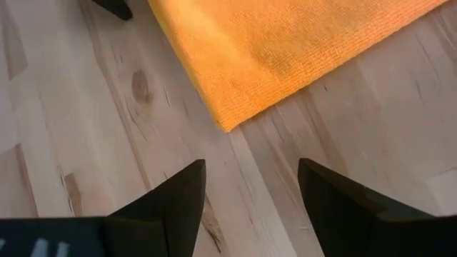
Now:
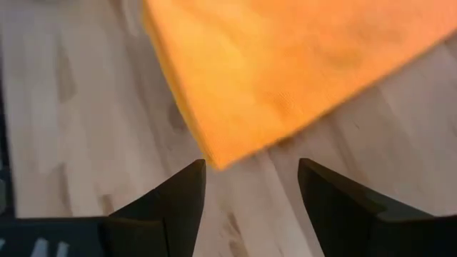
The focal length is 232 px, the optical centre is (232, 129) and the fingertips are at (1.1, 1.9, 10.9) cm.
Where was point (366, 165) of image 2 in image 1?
[338, 133]
